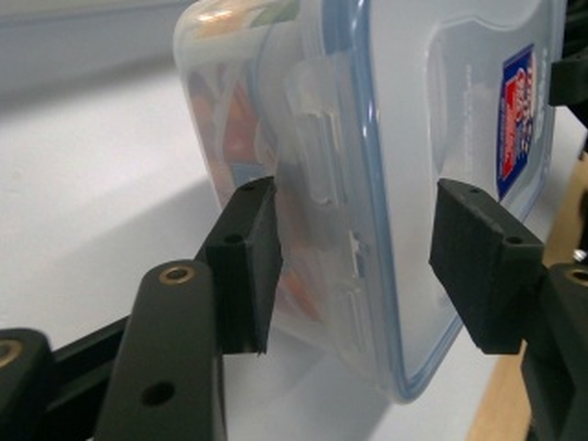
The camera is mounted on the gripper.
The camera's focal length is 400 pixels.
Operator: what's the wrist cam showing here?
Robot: A clear plastic container with a blue-edged lid sits tilted between two black gripper fingers, with a white surface behind it.
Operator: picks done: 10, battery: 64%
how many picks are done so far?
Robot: 10 picks
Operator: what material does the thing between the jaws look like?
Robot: It looks like clear, translucent plastic.
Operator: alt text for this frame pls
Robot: Clear plastic container between black gripper fingers
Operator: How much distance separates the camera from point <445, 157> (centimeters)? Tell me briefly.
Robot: Depth: 13.7 cm.
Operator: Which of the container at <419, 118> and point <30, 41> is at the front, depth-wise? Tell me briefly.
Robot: The container at <419, 118>.
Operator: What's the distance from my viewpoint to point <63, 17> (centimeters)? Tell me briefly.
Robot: Around 18.6 cm.
